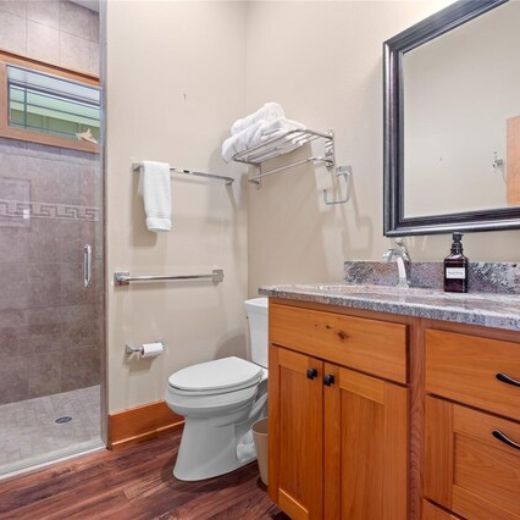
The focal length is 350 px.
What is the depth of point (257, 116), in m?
1.85
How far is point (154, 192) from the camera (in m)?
1.89
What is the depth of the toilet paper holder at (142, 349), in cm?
188.3
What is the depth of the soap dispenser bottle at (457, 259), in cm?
117.3
